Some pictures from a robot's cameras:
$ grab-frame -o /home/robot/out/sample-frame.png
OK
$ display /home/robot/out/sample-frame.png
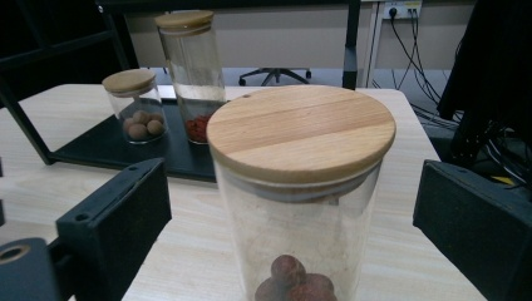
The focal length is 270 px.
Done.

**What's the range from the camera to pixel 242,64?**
about 181cm

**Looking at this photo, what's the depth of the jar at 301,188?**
about 8cm

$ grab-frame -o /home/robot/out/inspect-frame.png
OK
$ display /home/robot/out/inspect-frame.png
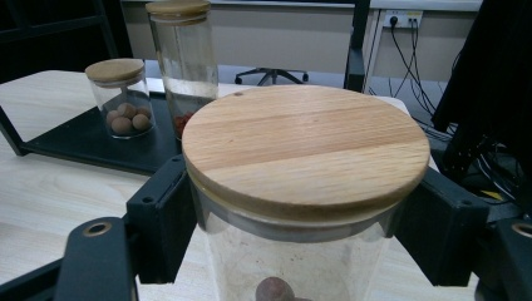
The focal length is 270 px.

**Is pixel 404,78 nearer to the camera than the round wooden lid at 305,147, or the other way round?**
the round wooden lid at 305,147

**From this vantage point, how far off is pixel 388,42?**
about 147cm

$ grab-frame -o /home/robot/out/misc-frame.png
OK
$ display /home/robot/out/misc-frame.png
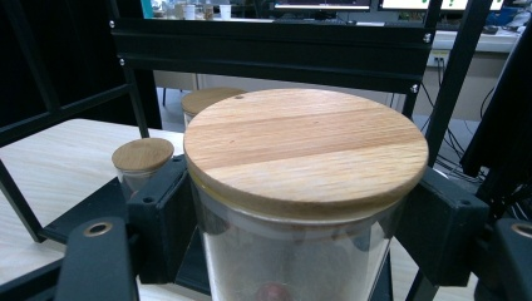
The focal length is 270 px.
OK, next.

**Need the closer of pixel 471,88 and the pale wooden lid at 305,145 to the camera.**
the pale wooden lid at 305,145

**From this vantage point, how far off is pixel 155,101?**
about 153cm

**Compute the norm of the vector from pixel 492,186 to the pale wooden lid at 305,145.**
about 147cm

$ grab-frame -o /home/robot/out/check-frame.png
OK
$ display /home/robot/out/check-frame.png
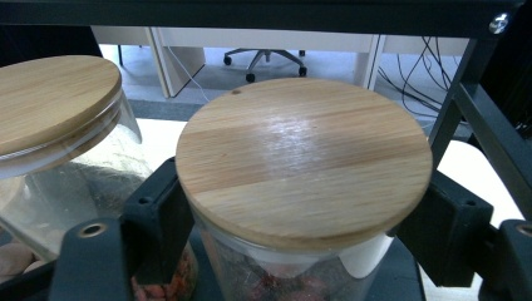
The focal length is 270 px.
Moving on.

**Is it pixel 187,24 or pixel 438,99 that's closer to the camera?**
pixel 187,24

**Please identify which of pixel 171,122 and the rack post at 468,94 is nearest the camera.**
the rack post at 468,94

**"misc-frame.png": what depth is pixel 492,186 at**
about 116cm

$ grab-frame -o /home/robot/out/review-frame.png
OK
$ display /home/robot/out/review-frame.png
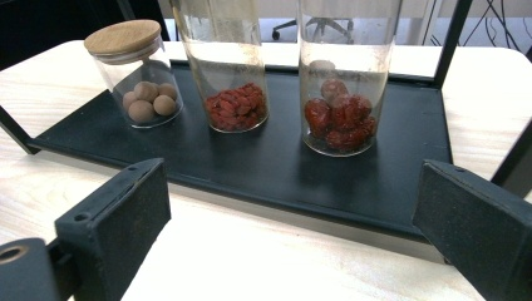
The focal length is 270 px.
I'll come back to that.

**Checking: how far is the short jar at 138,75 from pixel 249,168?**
about 13cm

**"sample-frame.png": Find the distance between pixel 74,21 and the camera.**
about 138cm

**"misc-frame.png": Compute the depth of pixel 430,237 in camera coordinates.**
about 7cm

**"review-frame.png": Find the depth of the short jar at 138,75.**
about 25cm

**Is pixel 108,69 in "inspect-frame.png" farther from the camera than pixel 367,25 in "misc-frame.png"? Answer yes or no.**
yes

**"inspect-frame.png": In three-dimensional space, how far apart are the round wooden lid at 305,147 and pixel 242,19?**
about 176cm

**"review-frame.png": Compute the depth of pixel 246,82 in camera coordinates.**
about 23cm

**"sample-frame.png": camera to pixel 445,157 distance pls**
about 135cm

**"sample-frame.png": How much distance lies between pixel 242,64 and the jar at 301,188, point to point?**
about 184cm

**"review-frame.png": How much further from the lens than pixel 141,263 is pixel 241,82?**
about 15cm

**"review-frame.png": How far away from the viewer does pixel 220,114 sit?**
about 25cm

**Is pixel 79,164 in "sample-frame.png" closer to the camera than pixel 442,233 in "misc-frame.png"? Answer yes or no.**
no

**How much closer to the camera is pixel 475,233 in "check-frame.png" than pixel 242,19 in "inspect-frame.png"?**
157cm

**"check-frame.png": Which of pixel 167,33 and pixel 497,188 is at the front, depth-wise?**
pixel 497,188

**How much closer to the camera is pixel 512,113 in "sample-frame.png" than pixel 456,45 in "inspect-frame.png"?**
26cm

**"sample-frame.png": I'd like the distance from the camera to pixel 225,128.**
about 10cm

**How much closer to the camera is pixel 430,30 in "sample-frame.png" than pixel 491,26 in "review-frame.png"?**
23cm

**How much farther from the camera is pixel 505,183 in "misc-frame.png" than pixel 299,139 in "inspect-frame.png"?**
107cm

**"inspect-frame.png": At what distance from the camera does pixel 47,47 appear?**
about 133cm

